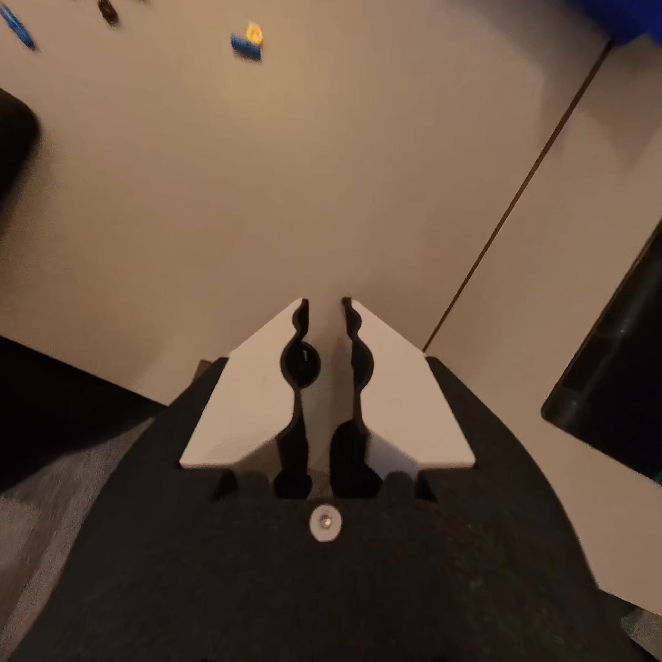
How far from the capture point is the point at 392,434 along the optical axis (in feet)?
0.227

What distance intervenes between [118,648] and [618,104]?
345mm

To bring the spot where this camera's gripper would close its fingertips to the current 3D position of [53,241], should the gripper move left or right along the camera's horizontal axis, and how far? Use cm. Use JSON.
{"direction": "left", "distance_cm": 15.8}

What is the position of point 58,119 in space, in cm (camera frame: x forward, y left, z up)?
(15.1, 14.8, 11.5)

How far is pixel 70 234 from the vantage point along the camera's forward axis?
0.523ft

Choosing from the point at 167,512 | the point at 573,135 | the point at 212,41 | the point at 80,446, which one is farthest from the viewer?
the point at 80,446

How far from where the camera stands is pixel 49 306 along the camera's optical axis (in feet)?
0.536

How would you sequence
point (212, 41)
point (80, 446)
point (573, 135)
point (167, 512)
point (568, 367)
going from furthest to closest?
1. point (80, 446)
2. point (568, 367)
3. point (573, 135)
4. point (212, 41)
5. point (167, 512)

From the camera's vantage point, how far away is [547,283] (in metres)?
0.210

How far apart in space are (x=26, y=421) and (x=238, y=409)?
0.311 metres

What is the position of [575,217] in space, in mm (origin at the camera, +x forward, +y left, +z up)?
(205, -181, 84)

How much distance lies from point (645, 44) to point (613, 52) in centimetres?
2.5

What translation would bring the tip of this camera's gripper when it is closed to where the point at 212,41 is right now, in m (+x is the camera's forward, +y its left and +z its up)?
(0.003, 0.066, 0.147)

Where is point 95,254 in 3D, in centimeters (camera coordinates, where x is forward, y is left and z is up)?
(16.3, 13.8, 4.5)

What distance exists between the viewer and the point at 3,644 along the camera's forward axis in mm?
890

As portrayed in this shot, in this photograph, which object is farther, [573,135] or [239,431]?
[573,135]

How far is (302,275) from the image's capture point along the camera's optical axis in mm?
183

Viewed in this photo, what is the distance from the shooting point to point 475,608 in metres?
0.040

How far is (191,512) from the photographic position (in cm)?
5.4

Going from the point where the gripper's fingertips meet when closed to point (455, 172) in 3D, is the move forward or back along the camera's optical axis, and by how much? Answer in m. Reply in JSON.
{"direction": "forward", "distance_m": 0.035}

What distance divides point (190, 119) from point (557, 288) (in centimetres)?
27.4

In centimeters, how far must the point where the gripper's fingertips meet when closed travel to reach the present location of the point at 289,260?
4.9

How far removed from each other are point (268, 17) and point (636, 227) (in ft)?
0.963

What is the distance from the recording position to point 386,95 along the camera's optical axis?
0.173m

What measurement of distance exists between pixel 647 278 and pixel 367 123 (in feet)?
0.825

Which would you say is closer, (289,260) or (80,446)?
(289,260)
